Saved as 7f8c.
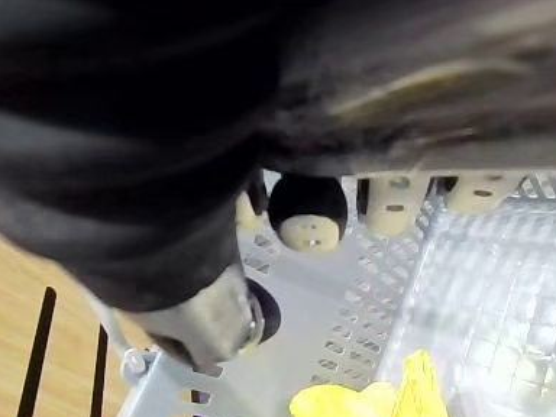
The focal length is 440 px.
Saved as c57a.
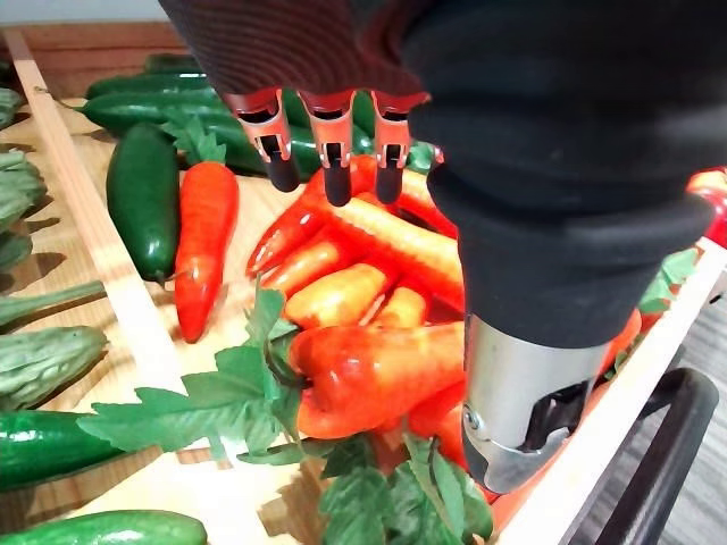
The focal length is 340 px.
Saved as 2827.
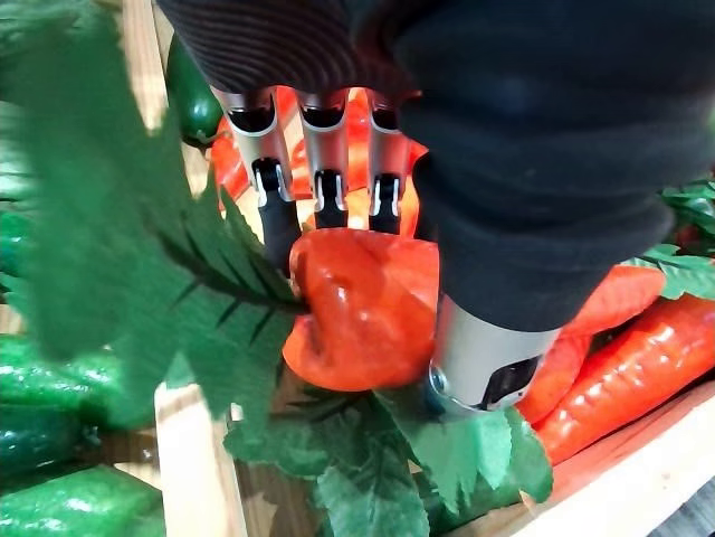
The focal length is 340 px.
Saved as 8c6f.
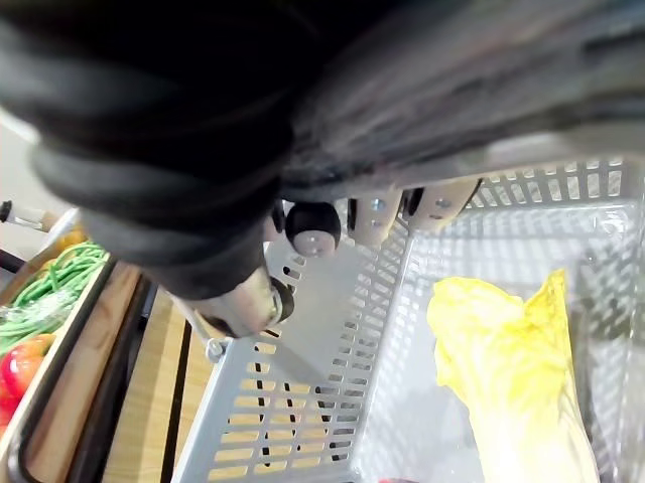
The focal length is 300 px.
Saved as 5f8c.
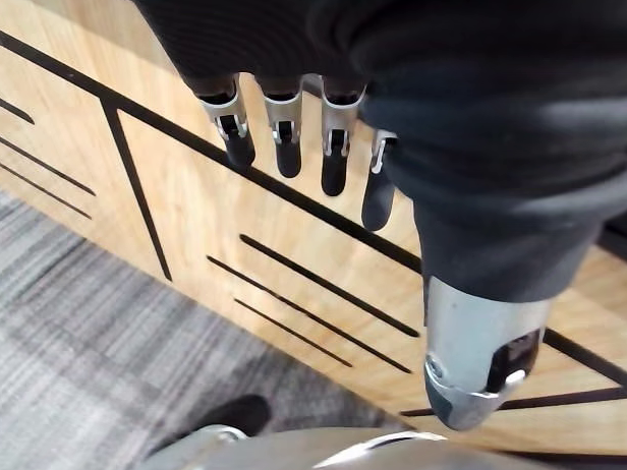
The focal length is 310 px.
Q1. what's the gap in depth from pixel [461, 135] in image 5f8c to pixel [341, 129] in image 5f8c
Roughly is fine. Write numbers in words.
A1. four inches

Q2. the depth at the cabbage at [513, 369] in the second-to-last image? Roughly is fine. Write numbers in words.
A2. eight inches

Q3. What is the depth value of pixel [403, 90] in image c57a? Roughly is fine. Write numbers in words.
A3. three inches

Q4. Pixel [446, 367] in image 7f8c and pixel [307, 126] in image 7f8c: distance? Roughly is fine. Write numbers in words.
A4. eleven inches

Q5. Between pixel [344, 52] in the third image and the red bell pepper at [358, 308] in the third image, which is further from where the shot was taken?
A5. the red bell pepper at [358, 308] in the third image

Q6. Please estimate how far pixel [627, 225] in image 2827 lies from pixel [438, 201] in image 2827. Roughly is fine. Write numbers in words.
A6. one inch

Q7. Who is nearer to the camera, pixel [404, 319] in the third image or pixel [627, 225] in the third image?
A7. pixel [627, 225] in the third image

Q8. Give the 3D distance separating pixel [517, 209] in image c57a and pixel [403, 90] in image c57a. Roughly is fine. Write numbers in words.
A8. two inches

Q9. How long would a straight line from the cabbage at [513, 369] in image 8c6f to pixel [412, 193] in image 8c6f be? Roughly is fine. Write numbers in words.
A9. seven inches

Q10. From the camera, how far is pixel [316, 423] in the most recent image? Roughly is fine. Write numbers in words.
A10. twenty-one inches

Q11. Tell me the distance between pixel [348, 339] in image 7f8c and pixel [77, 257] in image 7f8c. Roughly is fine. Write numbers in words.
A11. ten inches

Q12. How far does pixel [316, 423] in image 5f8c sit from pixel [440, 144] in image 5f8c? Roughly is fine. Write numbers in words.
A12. twenty-three inches

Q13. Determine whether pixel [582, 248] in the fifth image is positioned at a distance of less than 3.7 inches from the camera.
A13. yes

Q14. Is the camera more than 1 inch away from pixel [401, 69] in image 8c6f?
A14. yes

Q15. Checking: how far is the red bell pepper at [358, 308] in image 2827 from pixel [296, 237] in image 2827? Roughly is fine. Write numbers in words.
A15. two inches

